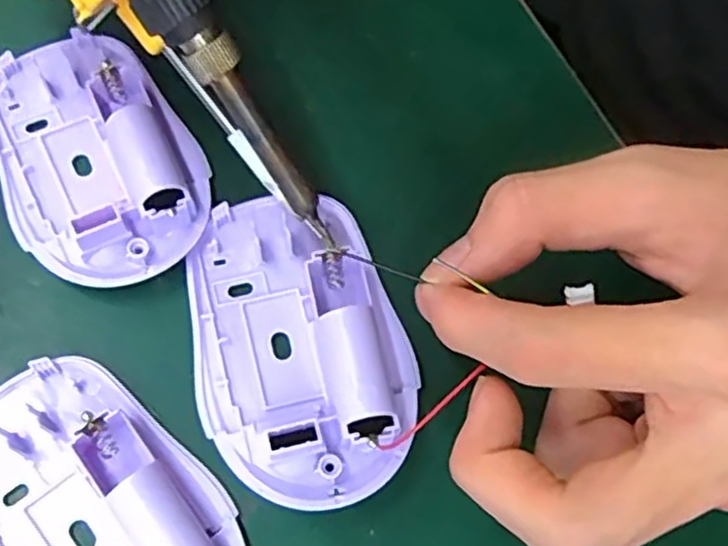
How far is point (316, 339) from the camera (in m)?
0.192
